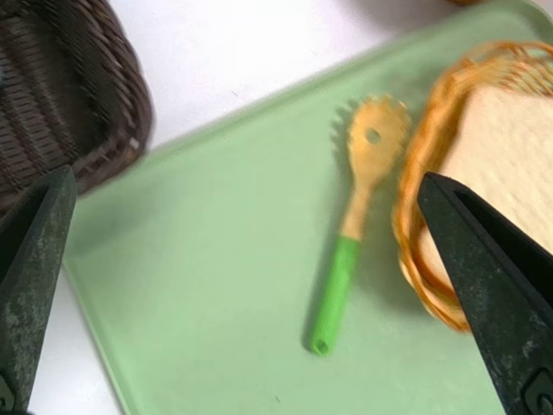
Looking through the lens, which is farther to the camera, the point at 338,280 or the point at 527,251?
the point at 338,280

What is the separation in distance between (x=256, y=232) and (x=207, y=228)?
3.4cm

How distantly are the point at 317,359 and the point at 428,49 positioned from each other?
0.234m

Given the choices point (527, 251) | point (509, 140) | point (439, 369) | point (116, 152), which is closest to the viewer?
point (527, 251)

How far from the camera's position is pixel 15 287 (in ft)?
0.254

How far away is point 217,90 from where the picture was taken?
34.3 centimetres

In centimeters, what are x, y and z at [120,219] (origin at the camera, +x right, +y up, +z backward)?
(-10.8, -0.8, -31.8)

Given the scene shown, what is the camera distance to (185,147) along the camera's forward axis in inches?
12.93

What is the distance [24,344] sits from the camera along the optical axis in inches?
3.21

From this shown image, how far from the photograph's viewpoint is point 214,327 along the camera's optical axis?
31.3 cm

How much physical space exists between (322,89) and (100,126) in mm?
160

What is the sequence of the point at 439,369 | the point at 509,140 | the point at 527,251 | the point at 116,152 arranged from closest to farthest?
the point at 527,251 → the point at 116,152 → the point at 509,140 → the point at 439,369

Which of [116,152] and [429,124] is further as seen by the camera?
[429,124]

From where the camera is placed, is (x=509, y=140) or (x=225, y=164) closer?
(x=509, y=140)

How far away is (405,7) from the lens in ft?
1.216

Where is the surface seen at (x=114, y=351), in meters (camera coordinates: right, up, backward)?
(-0.106, -0.094, -0.303)

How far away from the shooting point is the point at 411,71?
1.179ft

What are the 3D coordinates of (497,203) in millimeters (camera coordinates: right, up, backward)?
(124, 3, -291)

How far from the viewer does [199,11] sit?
0.354m

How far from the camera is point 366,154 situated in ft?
1.094

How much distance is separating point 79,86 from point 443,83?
246 mm

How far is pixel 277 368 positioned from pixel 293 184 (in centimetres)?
12.2

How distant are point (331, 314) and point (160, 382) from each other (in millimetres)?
118
